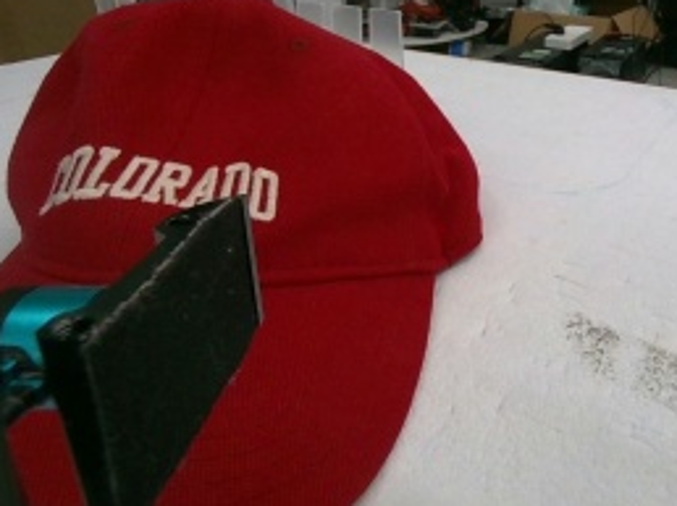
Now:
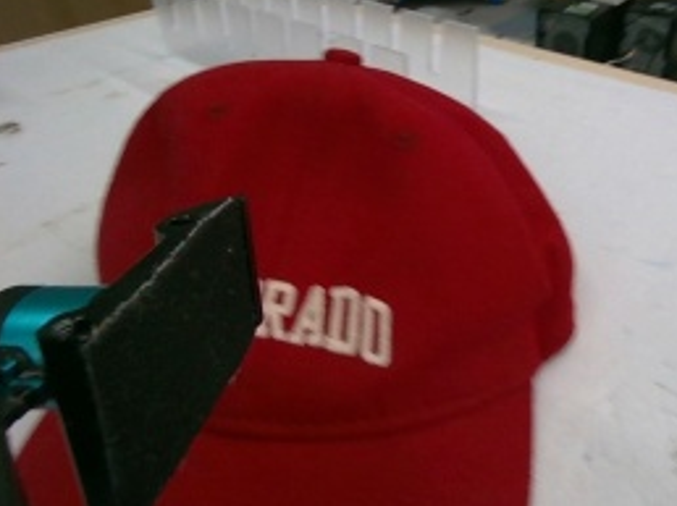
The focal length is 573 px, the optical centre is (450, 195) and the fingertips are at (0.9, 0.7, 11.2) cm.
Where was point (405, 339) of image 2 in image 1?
[291, 200]
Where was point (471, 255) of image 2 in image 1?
[358, 133]
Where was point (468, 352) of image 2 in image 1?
[356, 221]
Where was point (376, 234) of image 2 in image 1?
[270, 120]
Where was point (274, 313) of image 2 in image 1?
[169, 186]
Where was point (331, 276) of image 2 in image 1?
[226, 157]
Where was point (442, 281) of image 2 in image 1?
[329, 154]
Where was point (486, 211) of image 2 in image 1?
[375, 99]
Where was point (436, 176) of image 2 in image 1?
[327, 68]
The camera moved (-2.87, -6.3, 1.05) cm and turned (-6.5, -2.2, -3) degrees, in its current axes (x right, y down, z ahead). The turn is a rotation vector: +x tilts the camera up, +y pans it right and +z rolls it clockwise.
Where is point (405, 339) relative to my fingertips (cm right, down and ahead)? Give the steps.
Same point in image 1: (291, 200)
Lens distortion: small
Corrected for the turn = (291, 200) rotated by (6.5, 2.2, 3) degrees = (315, 127)
Shift in y = 127 - 339 = -212 px
Pixels from centre = 127 - 195 = -68 px
Depth = (focal length * move down - pixels from centre * move ahead) / shift = (573 * (-6.3) - (-68) * 1.05) / (-212) = (-3609.9 - (-71.4)) / (-212) = -3538.5 / (-212) = 16.7 cm
Right of the camera = (x - centre x) * depth / focal length = (405 - 450) * 16.7 / 573 = -1.3 cm
Down from the camera = (y - centre y) * depth / focal length = (339 - 195) * 16.7 / 573 = 4.2 cm
Offset = (right, down, depth) - fingertips = (-1.3, 4.2, 16.7) - (0.9, 0.7, 11.2) = (-2.2, 3.5, 5.5) cm
Between the fingers? no
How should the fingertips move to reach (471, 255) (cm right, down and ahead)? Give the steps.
Same point in image 1: (358, 133)
Lens distortion: small
Corrected for the turn = (358, 133) rotated by (6.5, 2.2, 3) degrees = (384, 62)
Shift in y = 62 - 255 = -193 px
Pixels from centre = 62 - 195 = -133 px
Depth = (focal length * move down - pixels from centre * move ahead) / shift = (573 * (-6.3) - (-133) * 1.05) / (-193) = (-3609.9 - (-139.65)) / (-193) = -3470.25 / (-193) = 18.0 cm
Right of the camera = (x - centre x) * depth / focal length = (471 - 450) * 18.0 / 573 = 0.7 cm
Down from the camera = (y - centre y) * depth / focal length = (255 - 195) * 18.0 / 573 = 1.9 cm
Offset = (right, down, depth) - fingertips = (0.7, 1.9, 18.0) - (0.9, 0.7, 11.2) = (-0.2, 1.2, 6.8) cm
Between the fingers? no
